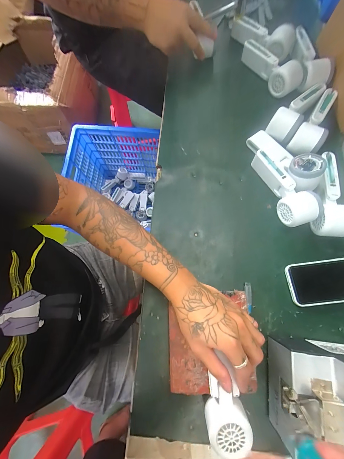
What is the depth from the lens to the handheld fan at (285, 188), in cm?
38.5
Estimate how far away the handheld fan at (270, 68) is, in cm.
45.8
